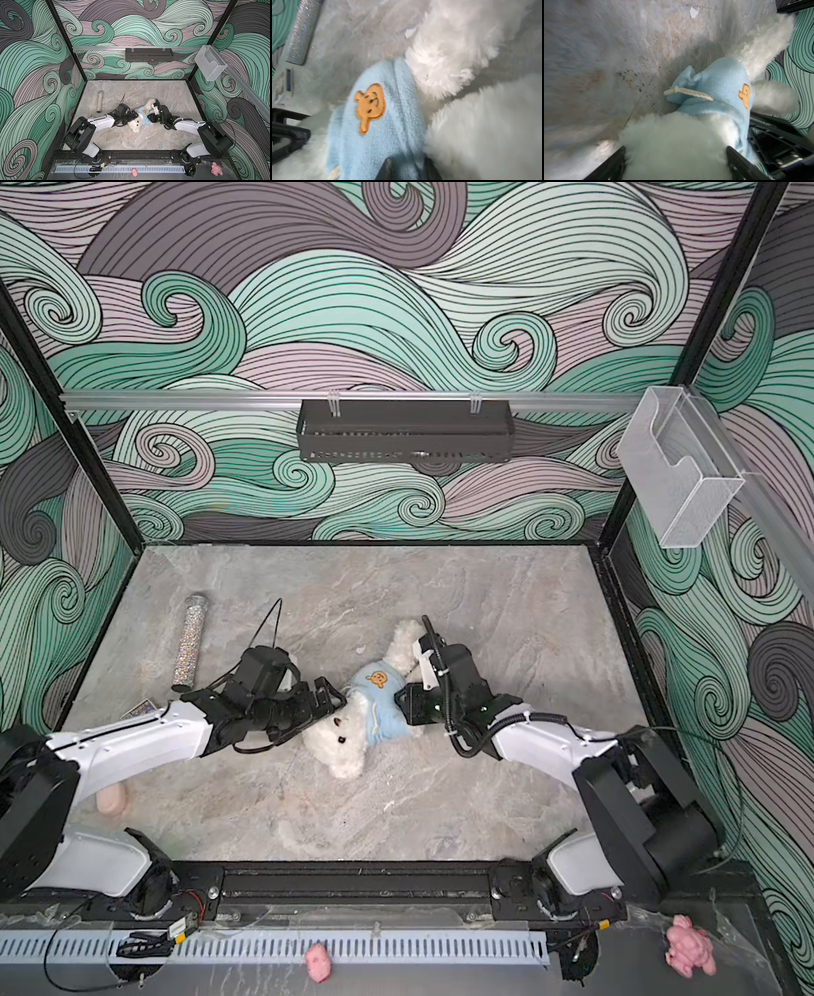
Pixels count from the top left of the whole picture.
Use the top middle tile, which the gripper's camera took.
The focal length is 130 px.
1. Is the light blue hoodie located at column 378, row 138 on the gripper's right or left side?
Left
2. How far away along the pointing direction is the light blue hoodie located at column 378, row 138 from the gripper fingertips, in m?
Approx. 0.012 m
